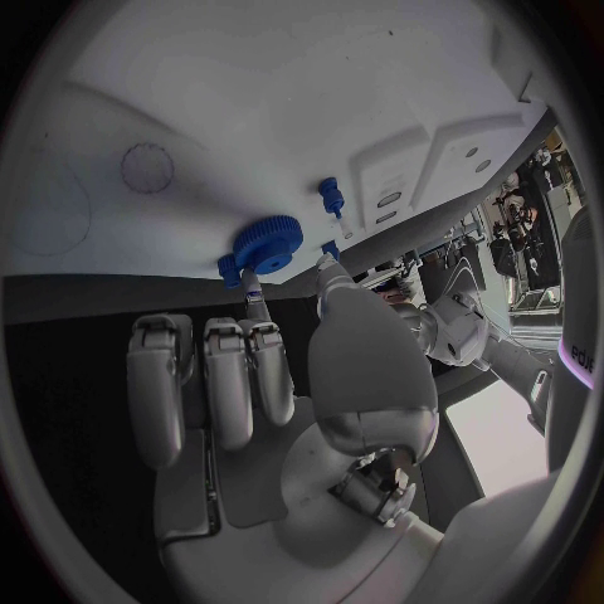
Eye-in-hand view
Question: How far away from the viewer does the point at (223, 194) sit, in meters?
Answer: roughly 0.078 m

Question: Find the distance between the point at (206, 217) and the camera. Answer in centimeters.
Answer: roughly 8.7 cm

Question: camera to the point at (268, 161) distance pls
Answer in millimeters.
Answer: roughly 71 mm

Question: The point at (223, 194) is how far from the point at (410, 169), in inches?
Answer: roughly 5.0 in

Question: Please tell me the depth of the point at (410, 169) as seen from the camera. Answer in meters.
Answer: roughly 0.094 m

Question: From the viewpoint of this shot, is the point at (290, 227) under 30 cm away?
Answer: yes

